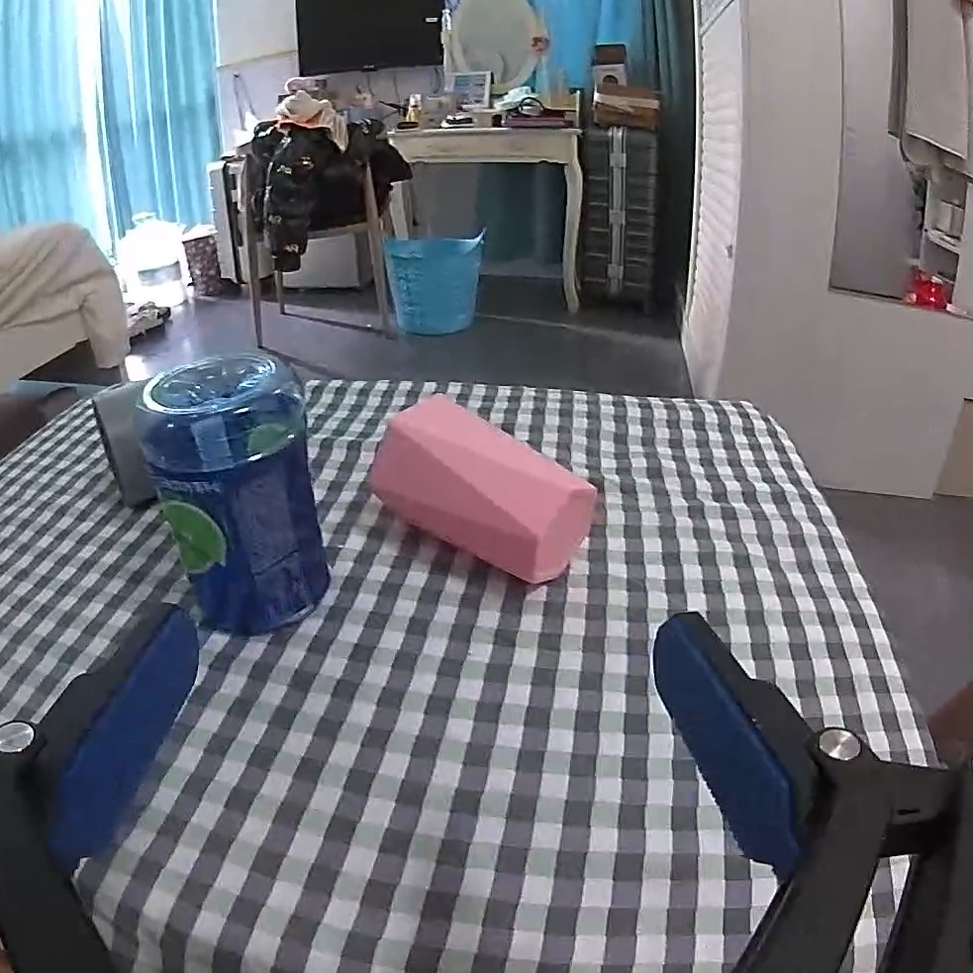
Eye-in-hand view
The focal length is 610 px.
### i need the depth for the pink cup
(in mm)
Approximately 268 millimeters.

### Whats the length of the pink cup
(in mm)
Approximately 107 millimeters.

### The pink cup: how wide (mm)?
Approximately 58 millimeters.

